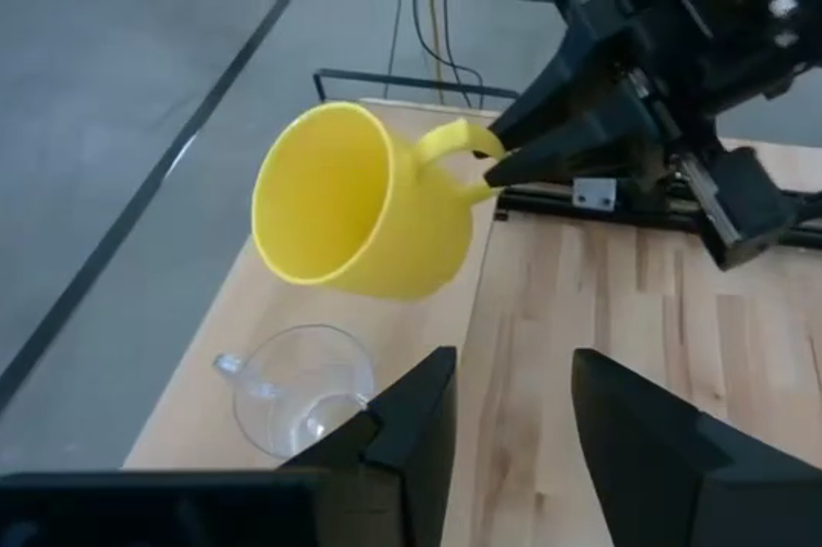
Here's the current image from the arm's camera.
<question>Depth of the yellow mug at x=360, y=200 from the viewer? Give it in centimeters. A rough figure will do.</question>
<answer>26 centimeters</answer>
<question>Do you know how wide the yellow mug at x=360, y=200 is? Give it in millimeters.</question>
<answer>104 millimeters</answer>
